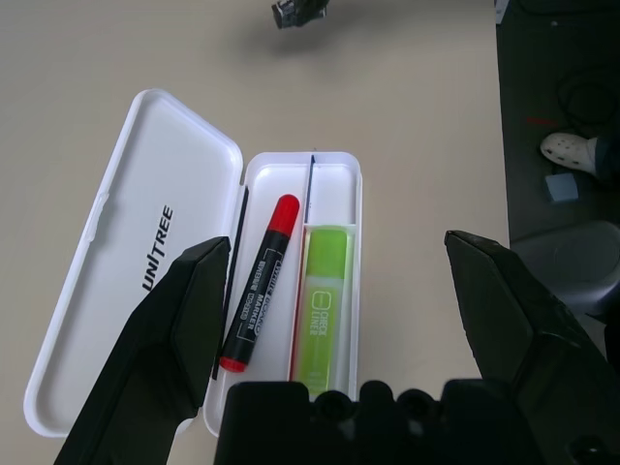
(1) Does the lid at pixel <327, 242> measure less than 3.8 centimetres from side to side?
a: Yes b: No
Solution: a
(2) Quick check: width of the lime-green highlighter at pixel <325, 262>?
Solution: 2.5 centimetres
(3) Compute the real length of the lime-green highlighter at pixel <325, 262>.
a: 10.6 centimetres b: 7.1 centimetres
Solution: a
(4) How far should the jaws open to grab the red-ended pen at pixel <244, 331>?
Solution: 1.7 centimetres
